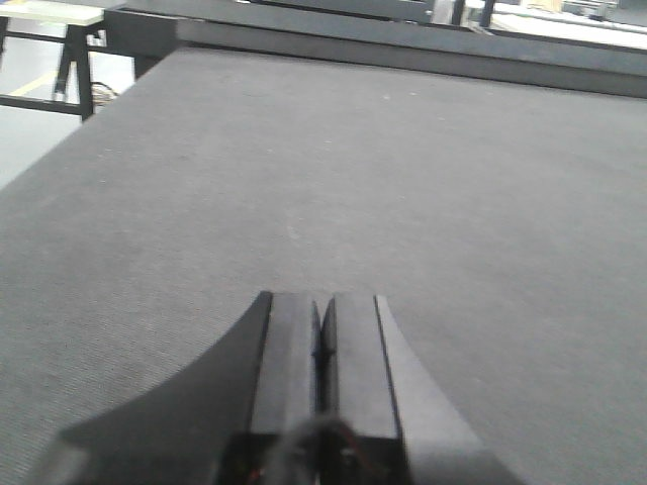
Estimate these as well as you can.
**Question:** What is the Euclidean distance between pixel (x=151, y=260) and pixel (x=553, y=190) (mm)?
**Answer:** roughly 412 millimeters

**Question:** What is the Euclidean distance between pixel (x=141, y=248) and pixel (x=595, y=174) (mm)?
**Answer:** roughly 512 millimeters

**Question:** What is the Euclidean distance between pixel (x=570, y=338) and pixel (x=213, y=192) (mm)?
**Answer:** roughly 290 millimeters

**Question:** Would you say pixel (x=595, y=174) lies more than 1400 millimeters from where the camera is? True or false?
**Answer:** False

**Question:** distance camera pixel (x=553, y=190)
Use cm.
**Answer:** Its depth is about 52.6 centimeters.

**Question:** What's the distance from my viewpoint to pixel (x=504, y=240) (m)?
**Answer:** It's roughly 0.413 meters from the lens.

